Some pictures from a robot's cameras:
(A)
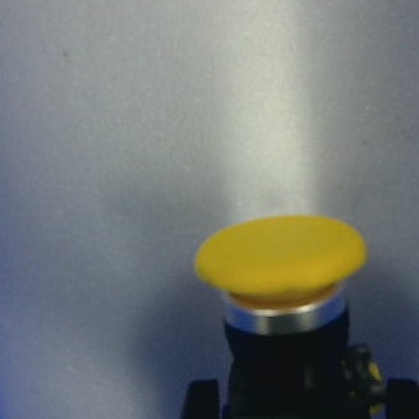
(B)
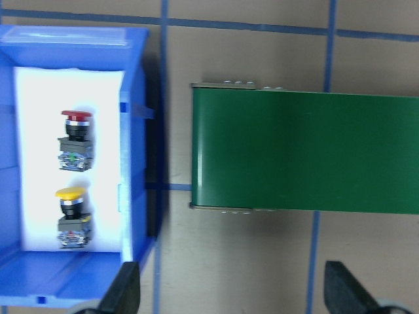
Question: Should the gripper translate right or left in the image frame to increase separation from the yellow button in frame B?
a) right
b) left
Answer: a) right

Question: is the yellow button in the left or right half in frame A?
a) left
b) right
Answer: b) right

